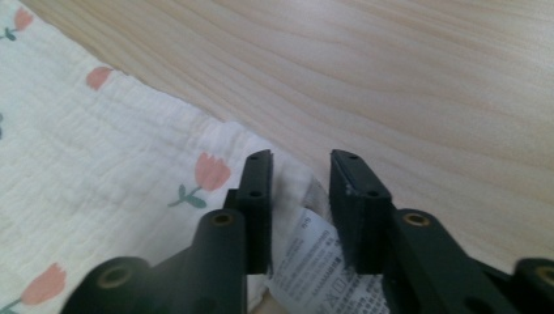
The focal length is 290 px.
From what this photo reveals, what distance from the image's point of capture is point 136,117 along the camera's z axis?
144 millimetres

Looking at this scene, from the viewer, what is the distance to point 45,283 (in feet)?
0.374

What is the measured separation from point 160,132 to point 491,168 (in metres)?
0.142

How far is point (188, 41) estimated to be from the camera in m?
0.163

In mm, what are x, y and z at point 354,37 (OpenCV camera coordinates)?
(40, -61, 145)

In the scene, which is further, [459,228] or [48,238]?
[48,238]

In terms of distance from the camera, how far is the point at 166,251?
0.097m

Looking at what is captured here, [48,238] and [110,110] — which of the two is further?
[110,110]

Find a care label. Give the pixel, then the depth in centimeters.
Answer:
[320,268], 8.1 centimeters

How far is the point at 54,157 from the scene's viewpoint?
14.1 cm

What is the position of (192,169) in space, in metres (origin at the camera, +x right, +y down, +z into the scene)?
(-0.037, 0.006, 0.126)

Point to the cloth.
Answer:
[98,162]

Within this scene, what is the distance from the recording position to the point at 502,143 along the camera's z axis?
110mm

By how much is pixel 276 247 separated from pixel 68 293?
0.089 metres

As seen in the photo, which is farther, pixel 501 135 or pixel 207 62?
pixel 207 62

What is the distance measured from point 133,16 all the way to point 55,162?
0.342 feet

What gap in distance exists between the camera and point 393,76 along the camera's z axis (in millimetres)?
131

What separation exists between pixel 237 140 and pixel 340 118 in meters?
0.047

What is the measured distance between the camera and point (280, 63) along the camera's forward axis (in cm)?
14.5
